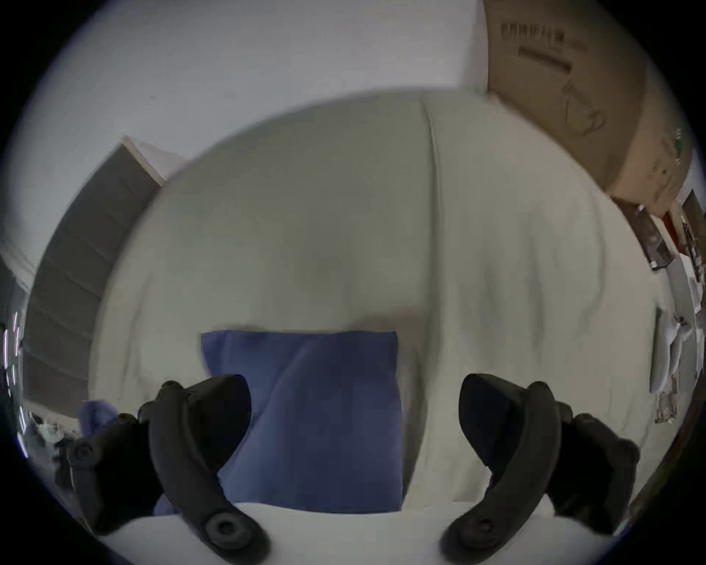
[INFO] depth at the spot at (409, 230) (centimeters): 18.9
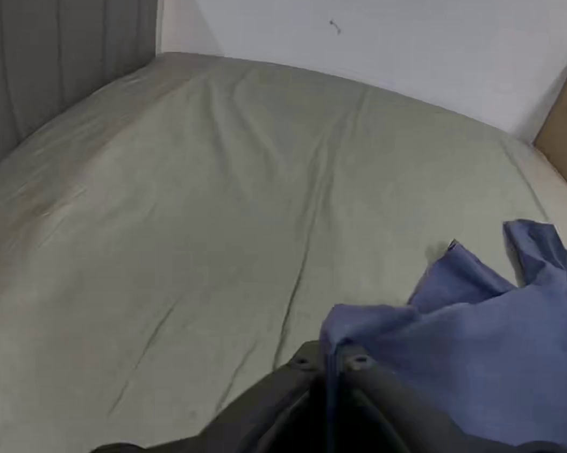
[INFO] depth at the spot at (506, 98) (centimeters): 87.2
